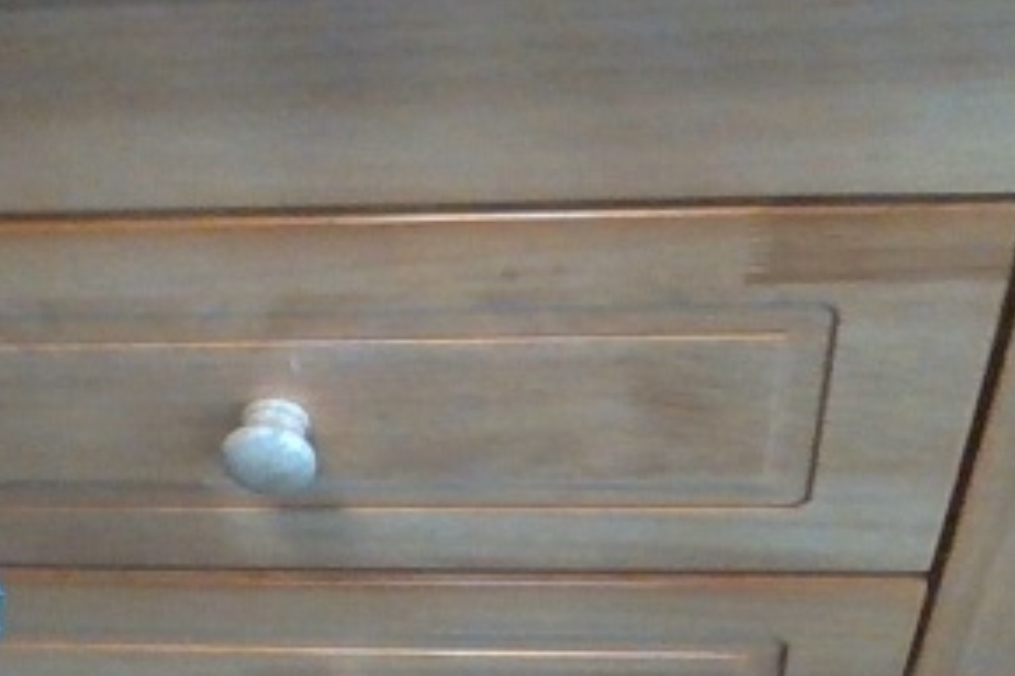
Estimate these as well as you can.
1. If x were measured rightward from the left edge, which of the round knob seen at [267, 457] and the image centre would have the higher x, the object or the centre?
the centre
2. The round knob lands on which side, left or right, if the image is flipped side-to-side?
right
